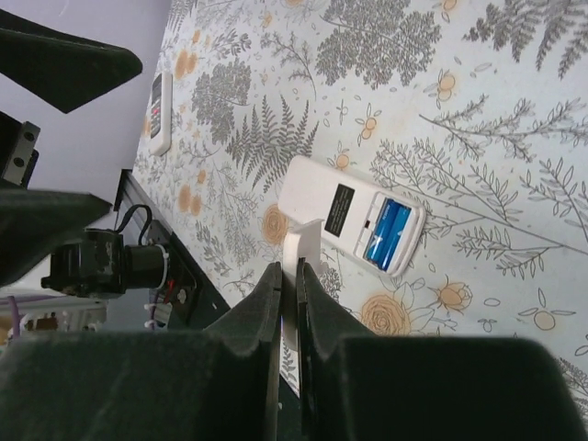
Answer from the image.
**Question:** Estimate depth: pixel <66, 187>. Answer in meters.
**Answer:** It's 0.687 meters away.

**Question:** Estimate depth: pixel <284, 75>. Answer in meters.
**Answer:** Close to 0.359 meters.

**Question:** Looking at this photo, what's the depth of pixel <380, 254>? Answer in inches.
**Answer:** That's 9.5 inches.

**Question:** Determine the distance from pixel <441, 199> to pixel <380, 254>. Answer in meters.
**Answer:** Roughly 0.052 meters.

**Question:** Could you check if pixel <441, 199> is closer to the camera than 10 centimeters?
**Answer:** No

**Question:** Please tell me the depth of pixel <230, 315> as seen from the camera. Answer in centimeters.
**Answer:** Approximately 9.1 centimeters.

